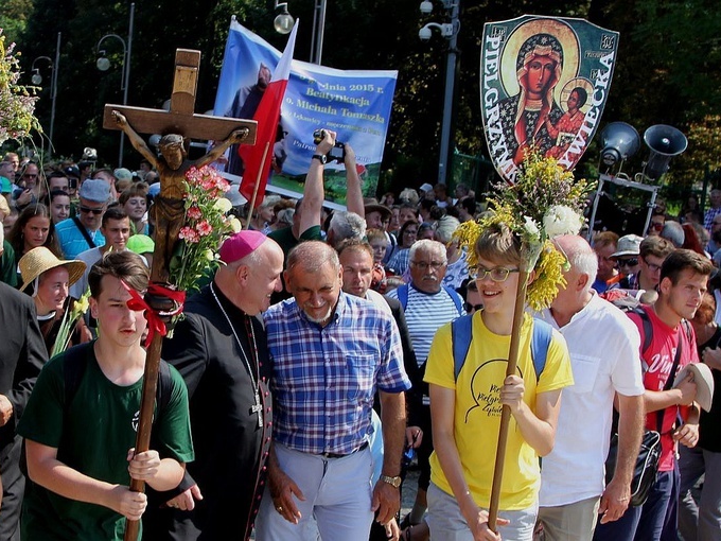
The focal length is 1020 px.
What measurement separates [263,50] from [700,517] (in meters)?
5.66

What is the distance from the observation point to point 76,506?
3.72 metres

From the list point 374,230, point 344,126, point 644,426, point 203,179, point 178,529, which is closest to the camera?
point 203,179

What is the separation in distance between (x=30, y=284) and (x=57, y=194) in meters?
4.54

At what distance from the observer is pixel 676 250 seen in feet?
19.0

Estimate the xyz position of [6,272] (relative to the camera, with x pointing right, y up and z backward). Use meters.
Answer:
(-2.25, -0.01, -6.53)

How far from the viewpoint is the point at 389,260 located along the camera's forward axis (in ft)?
35.1

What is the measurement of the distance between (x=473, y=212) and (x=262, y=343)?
11.7 meters

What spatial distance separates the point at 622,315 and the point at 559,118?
588cm

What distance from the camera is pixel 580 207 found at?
4.60 meters

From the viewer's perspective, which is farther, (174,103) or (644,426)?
(644,426)

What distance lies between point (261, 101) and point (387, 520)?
519 centimetres

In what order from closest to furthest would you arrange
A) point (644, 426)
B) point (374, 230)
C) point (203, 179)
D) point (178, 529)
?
point (203, 179)
point (178, 529)
point (644, 426)
point (374, 230)

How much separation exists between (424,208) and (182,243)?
40.6 feet

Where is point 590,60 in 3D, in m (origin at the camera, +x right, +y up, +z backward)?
(2.43, 2.21, -10.77)

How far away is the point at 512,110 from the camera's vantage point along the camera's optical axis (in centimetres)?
1063

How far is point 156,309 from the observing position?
11.4ft

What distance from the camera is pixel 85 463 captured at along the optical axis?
3.73 meters

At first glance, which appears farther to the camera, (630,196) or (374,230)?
(630,196)

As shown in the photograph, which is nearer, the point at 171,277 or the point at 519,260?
the point at 171,277

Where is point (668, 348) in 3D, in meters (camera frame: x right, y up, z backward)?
(1.70, -0.43, -5.64)

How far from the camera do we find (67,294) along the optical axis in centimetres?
588

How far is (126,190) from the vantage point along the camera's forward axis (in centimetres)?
1047
